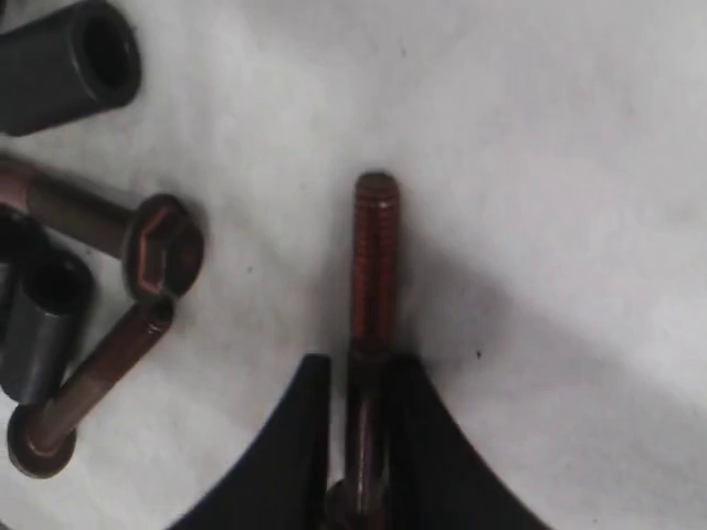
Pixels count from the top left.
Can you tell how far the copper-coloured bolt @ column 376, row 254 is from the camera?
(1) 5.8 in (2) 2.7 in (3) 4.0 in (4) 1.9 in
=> 3
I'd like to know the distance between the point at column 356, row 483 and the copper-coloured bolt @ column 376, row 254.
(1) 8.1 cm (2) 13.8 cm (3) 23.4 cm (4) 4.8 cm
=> 4
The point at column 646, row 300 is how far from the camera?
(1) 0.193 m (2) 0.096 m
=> 2
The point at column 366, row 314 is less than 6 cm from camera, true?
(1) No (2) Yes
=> 1
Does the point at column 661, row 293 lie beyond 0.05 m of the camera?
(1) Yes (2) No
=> 1
